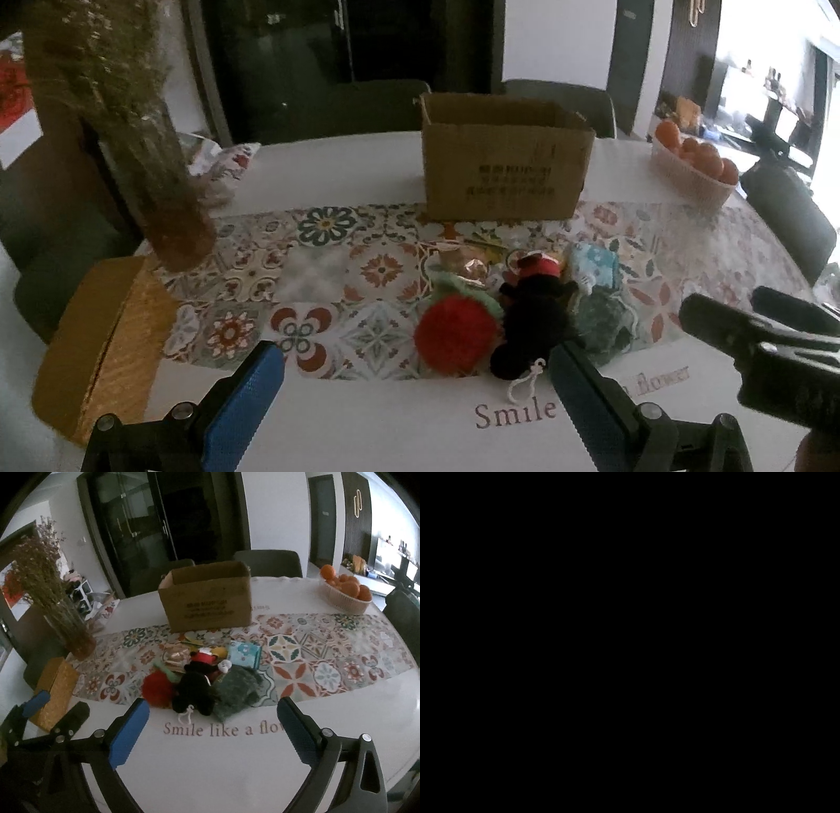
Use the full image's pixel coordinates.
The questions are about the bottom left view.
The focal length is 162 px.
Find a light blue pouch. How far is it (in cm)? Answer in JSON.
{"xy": [244, 654], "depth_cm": 33.0}
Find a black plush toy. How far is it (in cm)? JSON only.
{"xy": [195, 690], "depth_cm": 28.4}
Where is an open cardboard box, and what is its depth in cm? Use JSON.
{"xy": [207, 598], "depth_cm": 37.9}
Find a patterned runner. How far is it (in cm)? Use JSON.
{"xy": [315, 656], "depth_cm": 34.3}
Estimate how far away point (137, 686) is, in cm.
36.7
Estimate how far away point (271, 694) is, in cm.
30.5
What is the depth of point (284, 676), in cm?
32.5
